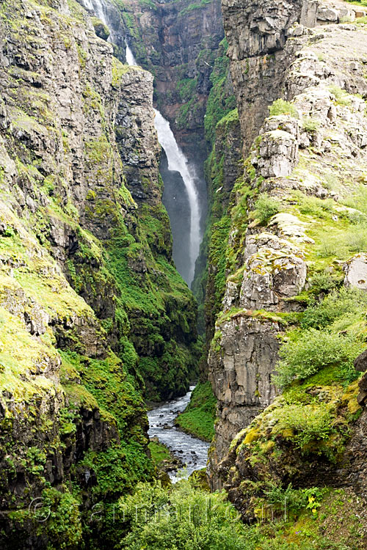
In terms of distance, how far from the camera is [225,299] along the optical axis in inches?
1233

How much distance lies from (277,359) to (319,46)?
36102 mm

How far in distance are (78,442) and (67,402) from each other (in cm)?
300

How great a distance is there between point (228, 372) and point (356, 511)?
13.5 metres

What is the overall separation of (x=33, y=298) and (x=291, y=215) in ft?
60.0

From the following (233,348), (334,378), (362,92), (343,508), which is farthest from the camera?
(362,92)

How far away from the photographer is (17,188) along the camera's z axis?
1993 inches

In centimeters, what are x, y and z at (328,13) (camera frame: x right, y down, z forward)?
(1472, -2656, 6062)

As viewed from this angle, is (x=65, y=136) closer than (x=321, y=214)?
No

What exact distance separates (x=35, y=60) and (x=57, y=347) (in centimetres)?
3822

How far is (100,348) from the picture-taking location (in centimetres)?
4975

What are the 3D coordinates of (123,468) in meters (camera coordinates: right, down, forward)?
(-4.21, 13.67, 42.06)

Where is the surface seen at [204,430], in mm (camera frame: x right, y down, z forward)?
(2347, 17499, 67000)

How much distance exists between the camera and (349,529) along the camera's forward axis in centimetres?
1336

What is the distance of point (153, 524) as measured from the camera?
16234 millimetres

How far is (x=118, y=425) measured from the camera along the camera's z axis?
46719 mm

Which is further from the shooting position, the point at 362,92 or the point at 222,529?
the point at 362,92

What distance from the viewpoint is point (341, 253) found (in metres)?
26.9

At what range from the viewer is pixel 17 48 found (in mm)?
66375

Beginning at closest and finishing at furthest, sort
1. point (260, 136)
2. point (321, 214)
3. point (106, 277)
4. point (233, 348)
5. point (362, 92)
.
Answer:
point (233, 348)
point (321, 214)
point (260, 136)
point (362, 92)
point (106, 277)

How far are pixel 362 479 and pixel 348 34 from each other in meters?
49.7

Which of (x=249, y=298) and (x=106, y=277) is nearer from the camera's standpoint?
(x=249, y=298)

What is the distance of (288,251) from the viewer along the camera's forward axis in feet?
89.4
